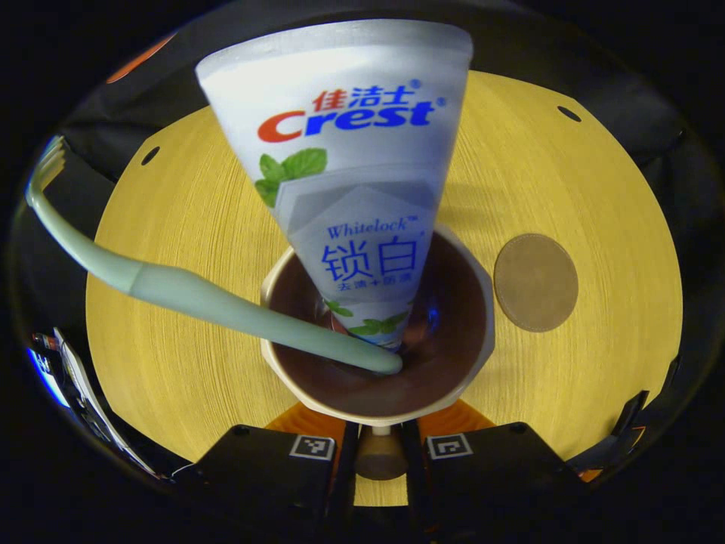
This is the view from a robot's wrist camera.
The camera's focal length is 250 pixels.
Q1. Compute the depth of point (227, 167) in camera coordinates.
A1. 362 mm

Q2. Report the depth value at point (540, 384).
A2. 254 mm

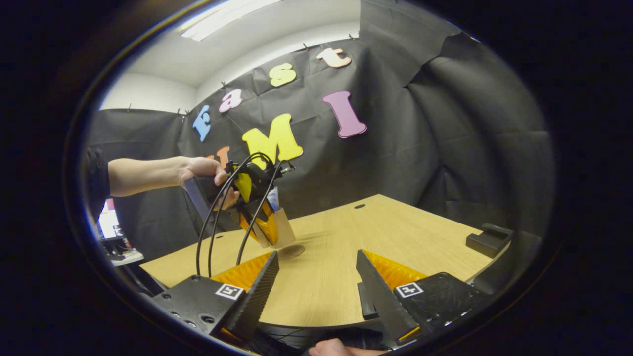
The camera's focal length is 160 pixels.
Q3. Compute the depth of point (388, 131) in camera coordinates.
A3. 708 mm

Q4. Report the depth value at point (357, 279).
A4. 194 mm

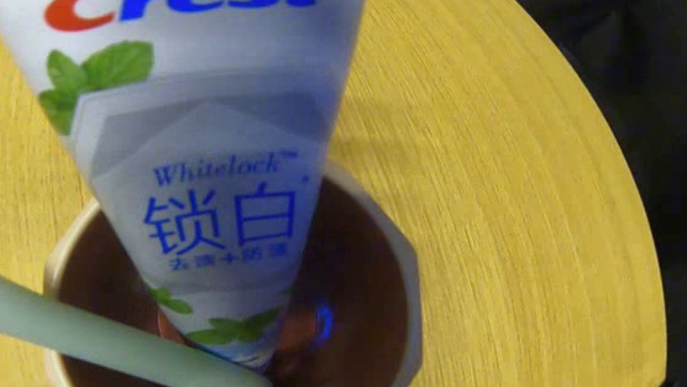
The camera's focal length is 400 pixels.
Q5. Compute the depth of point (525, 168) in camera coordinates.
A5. 373 mm

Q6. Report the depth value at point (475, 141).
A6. 362 mm

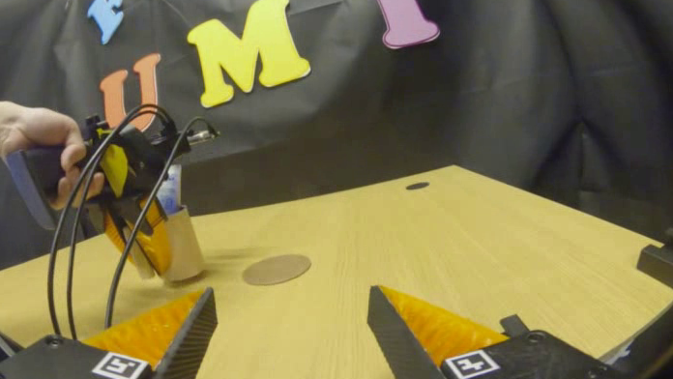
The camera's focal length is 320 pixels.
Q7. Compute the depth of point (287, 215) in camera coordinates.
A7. 662 mm

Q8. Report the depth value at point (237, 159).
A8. 832 mm

